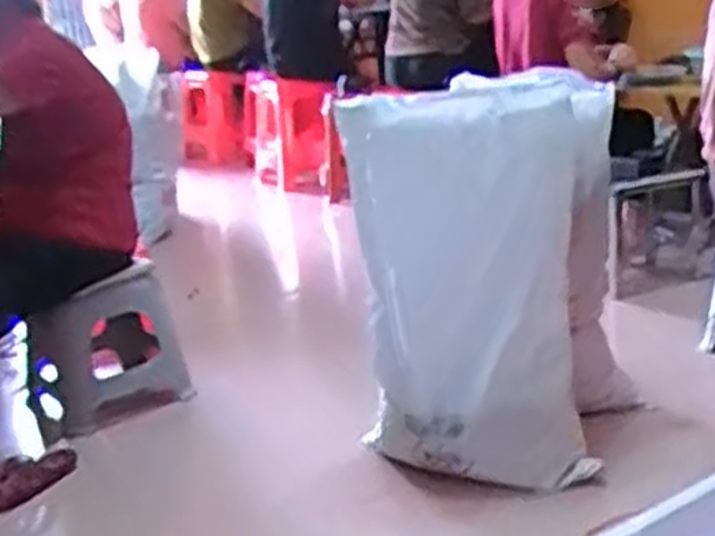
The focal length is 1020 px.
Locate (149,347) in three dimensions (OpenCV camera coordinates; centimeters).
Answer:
(-52.2, 20.1, 257.8)

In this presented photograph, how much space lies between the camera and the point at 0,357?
2466 mm

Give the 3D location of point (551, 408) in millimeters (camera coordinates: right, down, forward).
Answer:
(350, 253, 1833)

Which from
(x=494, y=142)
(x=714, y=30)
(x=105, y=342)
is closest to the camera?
(x=494, y=142)

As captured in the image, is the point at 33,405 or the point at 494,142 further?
the point at 33,405

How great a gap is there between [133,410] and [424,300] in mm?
795

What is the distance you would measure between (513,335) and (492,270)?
12.4 cm

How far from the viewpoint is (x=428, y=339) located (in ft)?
6.042

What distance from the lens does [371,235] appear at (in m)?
2.001

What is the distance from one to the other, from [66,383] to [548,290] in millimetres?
1199

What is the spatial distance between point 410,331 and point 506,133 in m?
0.395

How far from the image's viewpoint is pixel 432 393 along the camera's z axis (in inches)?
72.48

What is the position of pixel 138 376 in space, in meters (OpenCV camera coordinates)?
(-0.506, 0.252, 2.377)

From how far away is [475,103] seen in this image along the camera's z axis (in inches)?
73.41

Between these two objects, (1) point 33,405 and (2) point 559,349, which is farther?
(1) point 33,405

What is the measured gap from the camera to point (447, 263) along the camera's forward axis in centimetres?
183.5

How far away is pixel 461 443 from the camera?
6.049 feet

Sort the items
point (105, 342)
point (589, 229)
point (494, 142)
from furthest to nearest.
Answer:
point (105, 342) > point (589, 229) > point (494, 142)

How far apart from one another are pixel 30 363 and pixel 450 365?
1.230 m

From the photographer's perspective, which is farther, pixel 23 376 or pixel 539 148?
pixel 23 376

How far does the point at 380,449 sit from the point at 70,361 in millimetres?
813

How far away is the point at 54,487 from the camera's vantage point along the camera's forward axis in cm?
202.8

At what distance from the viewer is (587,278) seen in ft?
6.835
